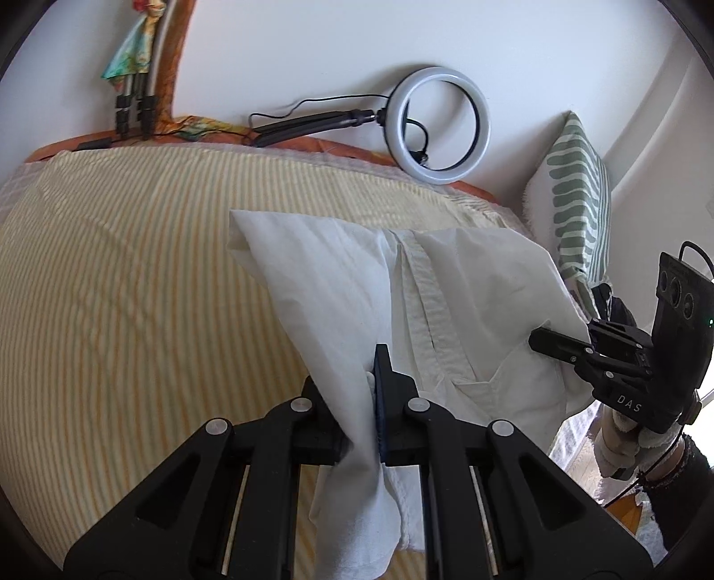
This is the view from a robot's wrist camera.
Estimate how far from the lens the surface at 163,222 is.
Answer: 0.214 metres.
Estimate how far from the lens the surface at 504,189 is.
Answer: 0.762 metres.
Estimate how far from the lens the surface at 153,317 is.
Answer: 0.162 metres.
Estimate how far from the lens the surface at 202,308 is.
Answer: 0.187 metres.
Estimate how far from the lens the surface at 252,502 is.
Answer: 0.040 metres.
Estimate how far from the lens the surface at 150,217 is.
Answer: 0.211 metres.
